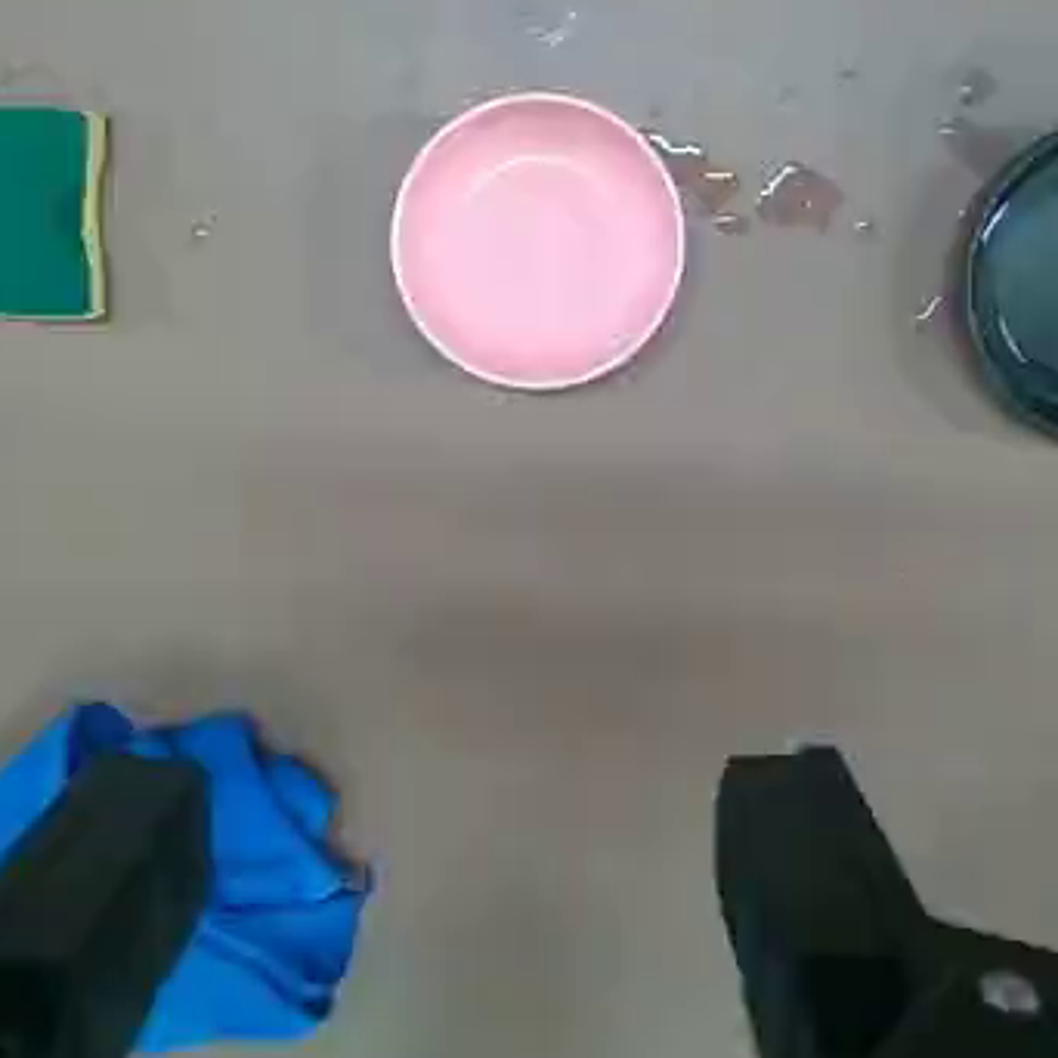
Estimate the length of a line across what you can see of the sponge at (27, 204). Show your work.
True size ≈ 10.3 cm
Endpoints: (27, 106), (27, 317)
Apparent size = 317 − 106 = 211 px
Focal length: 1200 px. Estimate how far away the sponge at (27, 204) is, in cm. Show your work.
Distance = focal length × true size ÷ apparent size = 1200 × 10.3 ÷ 211 = 58.6 cm
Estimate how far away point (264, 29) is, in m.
0.59
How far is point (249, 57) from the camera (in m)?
0.59
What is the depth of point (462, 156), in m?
0.56
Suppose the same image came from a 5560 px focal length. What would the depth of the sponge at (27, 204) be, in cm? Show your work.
Distance = focal length × true size ÷ apparent size = 5560 × 10.3 ÷ 211 = 271.4 cm
